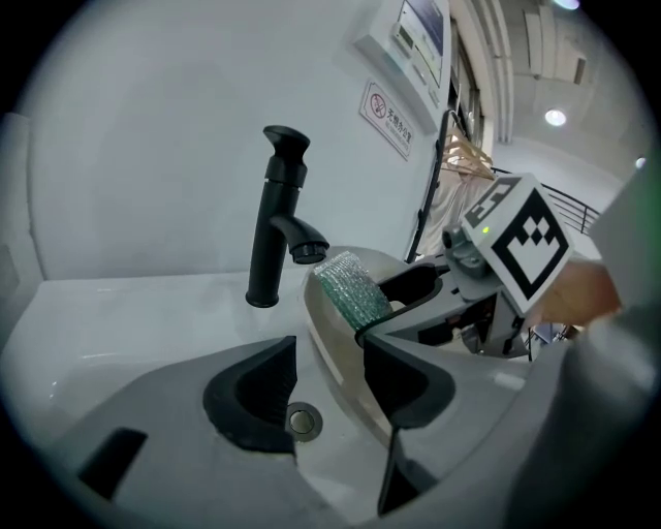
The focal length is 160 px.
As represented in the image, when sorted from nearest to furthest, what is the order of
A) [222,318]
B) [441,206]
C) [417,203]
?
[222,318] → [417,203] → [441,206]

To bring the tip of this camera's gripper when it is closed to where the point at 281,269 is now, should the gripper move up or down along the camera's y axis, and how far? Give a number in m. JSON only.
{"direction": "up", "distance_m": 0.044}

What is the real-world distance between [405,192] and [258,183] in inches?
17.99

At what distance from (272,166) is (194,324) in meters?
0.191

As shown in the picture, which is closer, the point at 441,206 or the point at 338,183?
the point at 338,183

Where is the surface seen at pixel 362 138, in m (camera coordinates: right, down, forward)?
(0.073, -0.285, 0.303)

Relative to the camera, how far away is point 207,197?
18.4 cm

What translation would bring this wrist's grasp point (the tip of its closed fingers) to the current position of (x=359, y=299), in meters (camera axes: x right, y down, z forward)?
(0.019, -0.019, 0.029)

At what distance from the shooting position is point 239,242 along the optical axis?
9.41 inches

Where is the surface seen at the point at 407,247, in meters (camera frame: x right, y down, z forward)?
(0.320, -0.059, 0.609)

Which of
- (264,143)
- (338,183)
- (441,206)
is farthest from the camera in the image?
(441,206)

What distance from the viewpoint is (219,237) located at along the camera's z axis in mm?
216

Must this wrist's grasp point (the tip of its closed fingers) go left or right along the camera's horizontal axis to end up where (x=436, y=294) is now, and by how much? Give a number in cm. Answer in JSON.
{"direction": "right", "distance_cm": 7.6}

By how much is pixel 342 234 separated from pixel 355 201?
8.6 centimetres

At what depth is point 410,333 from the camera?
0.102m

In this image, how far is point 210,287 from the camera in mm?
190

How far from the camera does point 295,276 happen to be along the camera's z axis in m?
0.303

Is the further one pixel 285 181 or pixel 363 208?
pixel 363 208

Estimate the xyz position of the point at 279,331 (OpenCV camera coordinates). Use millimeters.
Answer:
(-64, 87, 180)

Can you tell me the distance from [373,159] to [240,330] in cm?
44.3

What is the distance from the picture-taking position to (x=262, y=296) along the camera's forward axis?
19.4 cm

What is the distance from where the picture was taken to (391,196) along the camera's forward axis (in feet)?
1.441

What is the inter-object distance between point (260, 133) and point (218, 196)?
0.388ft

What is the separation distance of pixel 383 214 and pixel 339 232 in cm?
17.3

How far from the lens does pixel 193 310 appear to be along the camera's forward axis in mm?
148

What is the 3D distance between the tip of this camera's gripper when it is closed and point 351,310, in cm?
2.9

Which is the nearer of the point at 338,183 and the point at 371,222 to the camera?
the point at 338,183
